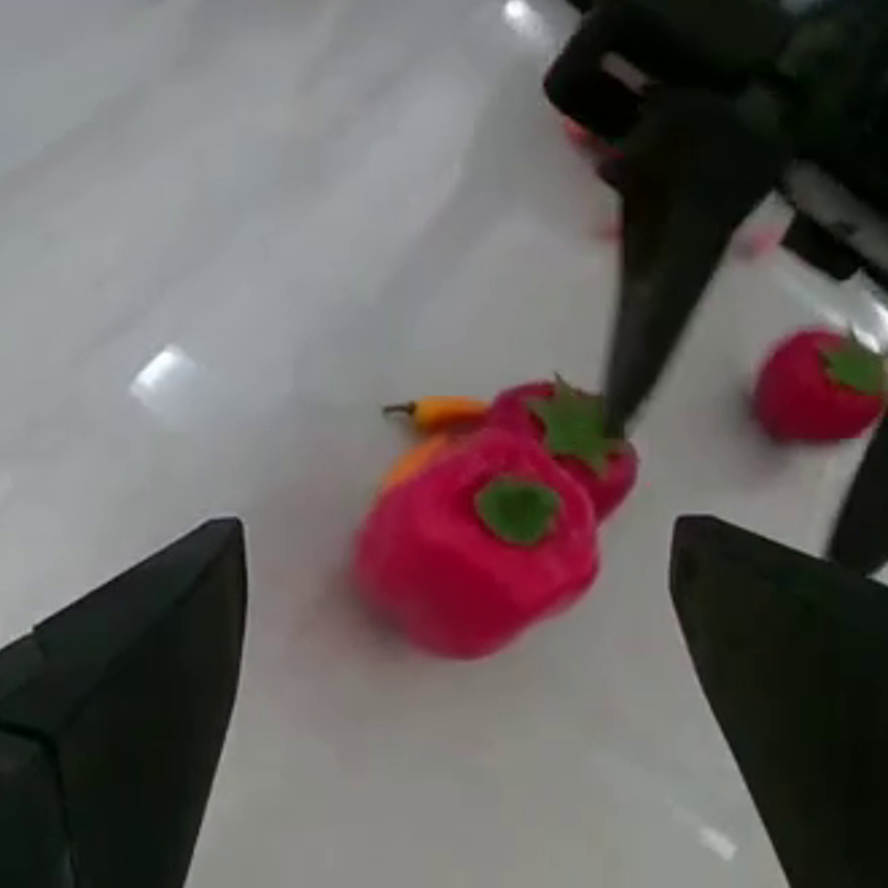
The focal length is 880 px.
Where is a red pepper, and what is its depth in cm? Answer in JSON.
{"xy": [477, 550], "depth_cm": 27.9}
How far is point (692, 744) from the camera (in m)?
0.381
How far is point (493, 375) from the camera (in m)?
0.423
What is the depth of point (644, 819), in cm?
35.2
